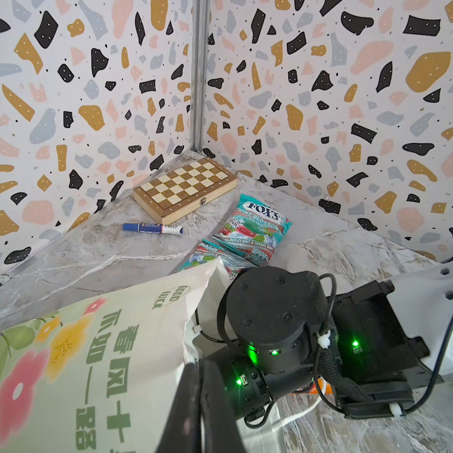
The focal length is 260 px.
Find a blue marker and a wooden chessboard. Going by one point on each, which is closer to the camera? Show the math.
Blue marker: pixel (153, 229), depth ≈ 56.6 cm
Wooden chessboard: pixel (186, 188), depth ≈ 64.0 cm
Comparison: 56.6 < 64.0
Closer: blue marker
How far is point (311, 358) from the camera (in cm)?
19.4
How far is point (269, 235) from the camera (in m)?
0.550
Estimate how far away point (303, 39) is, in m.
0.569
